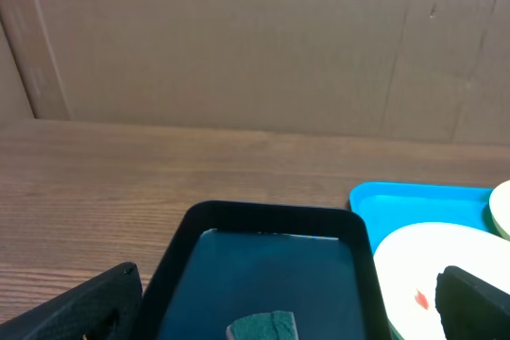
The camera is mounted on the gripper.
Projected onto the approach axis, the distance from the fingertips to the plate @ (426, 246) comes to 19 centimetres.
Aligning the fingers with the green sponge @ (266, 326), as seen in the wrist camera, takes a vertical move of 13 centimetres down.
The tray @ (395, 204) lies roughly 35 centimetres from the fingertips.
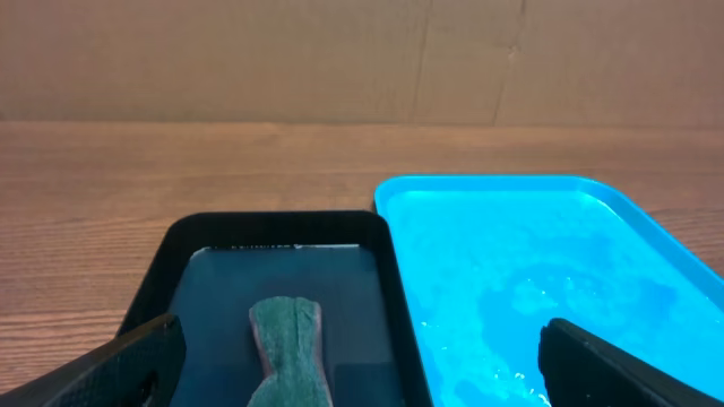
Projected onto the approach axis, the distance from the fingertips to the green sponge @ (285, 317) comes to 12 centimetres.
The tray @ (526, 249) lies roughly 32 centimetres from the fingertips.
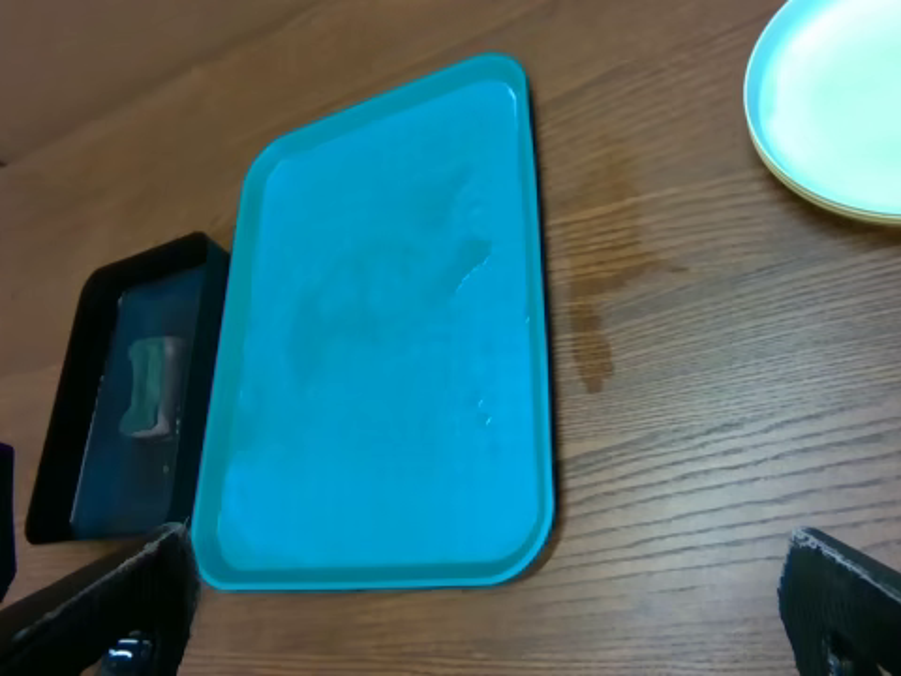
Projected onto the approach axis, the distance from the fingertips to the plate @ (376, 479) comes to 28 centimetres.
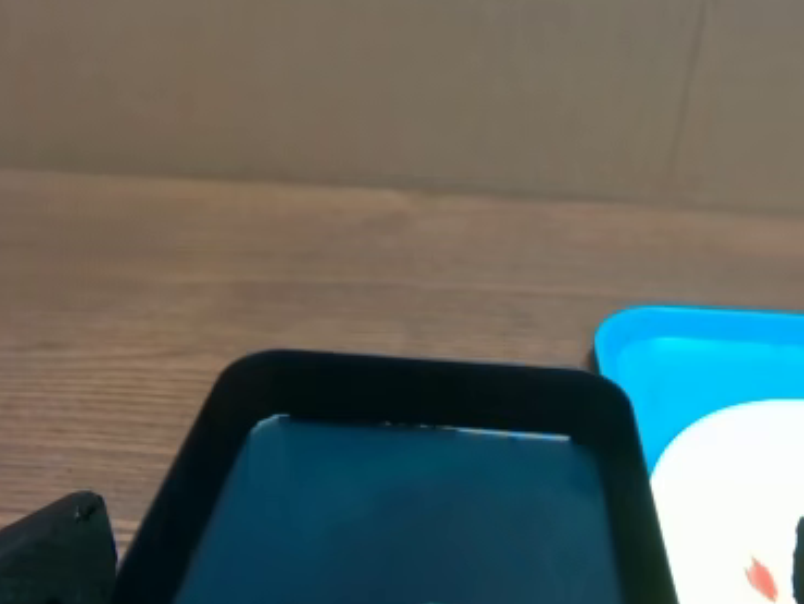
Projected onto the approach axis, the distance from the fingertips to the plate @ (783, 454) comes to 19 centimetres.
